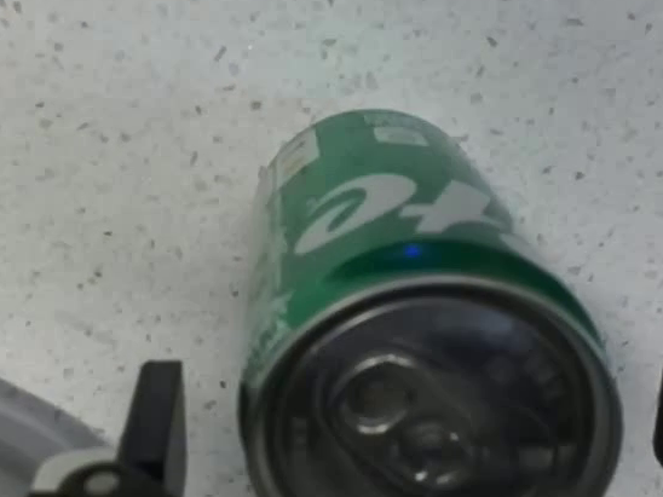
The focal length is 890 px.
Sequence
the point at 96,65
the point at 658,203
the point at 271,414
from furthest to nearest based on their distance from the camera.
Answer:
the point at 658,203
the point at 96,65
the point at 271,414

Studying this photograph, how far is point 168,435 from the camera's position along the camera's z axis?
0.423 feet

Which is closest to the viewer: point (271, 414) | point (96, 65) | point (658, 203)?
point (271, 414)

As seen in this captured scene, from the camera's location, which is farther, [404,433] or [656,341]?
[656,341]

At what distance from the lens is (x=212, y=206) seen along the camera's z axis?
8.64 inches

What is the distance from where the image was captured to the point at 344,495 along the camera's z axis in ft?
0.42

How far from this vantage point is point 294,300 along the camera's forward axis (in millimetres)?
128

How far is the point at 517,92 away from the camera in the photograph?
0.711 feet

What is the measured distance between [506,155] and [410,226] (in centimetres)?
9.4

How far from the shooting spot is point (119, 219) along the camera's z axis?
0.718ft

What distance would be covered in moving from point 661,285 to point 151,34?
14.2 cm

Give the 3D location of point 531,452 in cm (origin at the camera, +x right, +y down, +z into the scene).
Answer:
(2.9, 3.0, 13.0)

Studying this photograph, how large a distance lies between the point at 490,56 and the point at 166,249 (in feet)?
0.30

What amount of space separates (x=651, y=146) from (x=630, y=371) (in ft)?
0.20

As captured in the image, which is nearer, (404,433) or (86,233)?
(404,433)

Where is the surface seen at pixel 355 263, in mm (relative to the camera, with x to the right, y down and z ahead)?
(3, 2, 127)

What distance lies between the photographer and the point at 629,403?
0.811 ft

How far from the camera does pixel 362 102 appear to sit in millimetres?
214

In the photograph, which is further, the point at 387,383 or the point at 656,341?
the point at 656,341

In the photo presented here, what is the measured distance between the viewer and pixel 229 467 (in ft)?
0.80

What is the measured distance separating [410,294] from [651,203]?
0.13 meters

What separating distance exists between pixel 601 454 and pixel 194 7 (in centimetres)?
13.2

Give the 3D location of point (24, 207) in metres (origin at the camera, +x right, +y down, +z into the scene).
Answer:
(-0.076, -0.010, 0.216)
